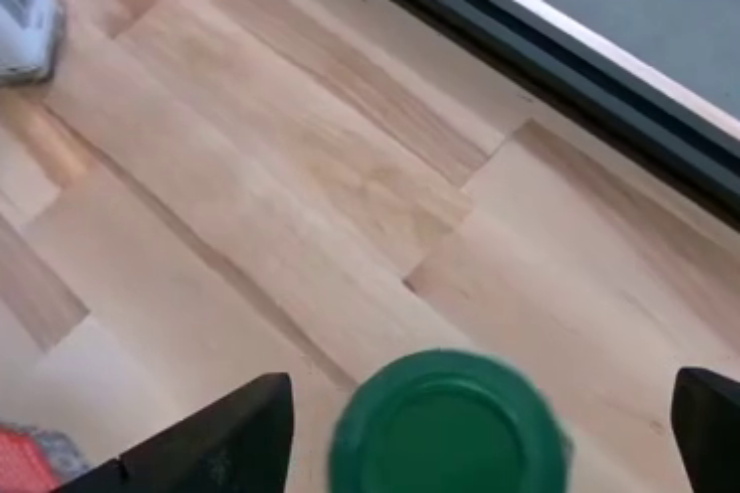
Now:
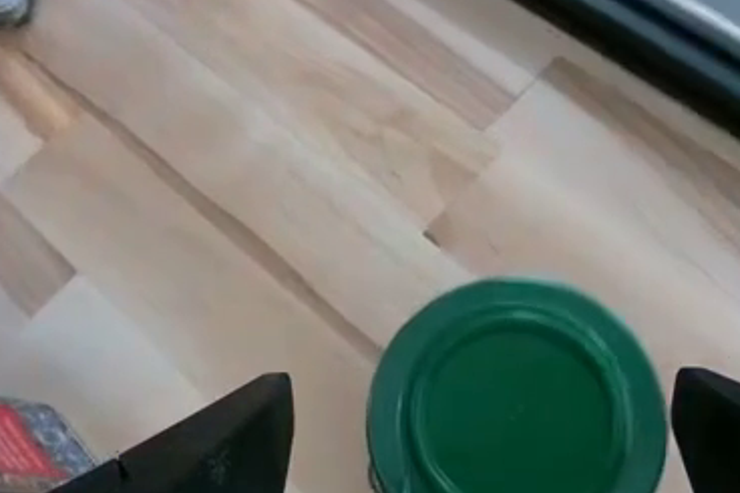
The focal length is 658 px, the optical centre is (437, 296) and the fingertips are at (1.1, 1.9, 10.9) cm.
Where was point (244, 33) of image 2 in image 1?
[246, 93]
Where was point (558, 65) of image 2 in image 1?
[528, 127]
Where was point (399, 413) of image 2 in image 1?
[355, 457]
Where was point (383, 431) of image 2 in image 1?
[341, 471]
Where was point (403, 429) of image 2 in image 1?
[357, 471]
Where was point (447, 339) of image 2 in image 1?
[400, 396]
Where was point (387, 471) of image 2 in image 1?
out of view
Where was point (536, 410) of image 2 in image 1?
[465, 460]
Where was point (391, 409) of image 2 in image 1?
[349, 453]
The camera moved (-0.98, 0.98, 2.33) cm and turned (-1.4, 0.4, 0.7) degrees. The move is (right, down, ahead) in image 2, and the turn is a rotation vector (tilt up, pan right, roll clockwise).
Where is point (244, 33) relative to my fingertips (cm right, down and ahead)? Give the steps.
Same point in image 1: (246, 93)
Lens distortion: small
Corrected for the turn = (246, 93) rotated by (1.4, -0.4, -0.7) degrees = (237, 77)
Disparity in y = 77 - 33 = 44 px
Pixels from centre = 77 - 296 = -219 px
Depth = (focal length * move down - pixels from centre * move ahead) / disparity = (658 * 0.98 - (-219) * 2.33) / 44 = (644.84 - (-510.27)) / 44 = 1155.11 / 44 = 26.3 cm
Right of the camera = (x - centre x) * depth / focal length = (244 - 437) * 26.3 / 658 = -7.7 cm
Down from the camera = (y - centre y) * depth / focal length = (33 - 296) * 26.3 / 658 = -10.5 cm
Offset = (right, down, depth) - fingertips = (-7.7, -10.5, 26.3) - (1.1, 1.9, 10.9) = (-8.8, -12.4, 15.4) cm
If I closed now, would that point be between the fingertips? no
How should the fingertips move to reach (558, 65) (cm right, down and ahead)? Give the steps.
Same point in image 1: (528, 127)
Lens distortion: small
Corrected for the turn = (528, 127) rotated by (1.4, -0.4, -0.7) degrees = (522, 109)
Disparity in y = 109 - 65 = 44 px
Pixels from centre = 109 - 296 = -187 px
Depth = (focal length * move down - pixels from centre * move ahead) / disparity = (658 * 0.98 - (-187) * 2.33) / 44 = (644.84 - (-435.71)) / 44 = 1080.55 / 44 = 24.6 cm
Right of the camera = (x - centre x) * depth / focal length = (558 - 437) * 24.6 / 658 = 4.5 cm
Down from the camera = (y - centre y) * depth / focal length = (65 - 296) * 24.6 / 658 = -8.6 cm
Offset = (right, down, depth) - fingertips = (4.5, -8.6, 24.6) - (1.1, 1.9, 10.9) = (3.4, -10.5, 13.7) cm
If I closed now, would that point be between the fingertips? no
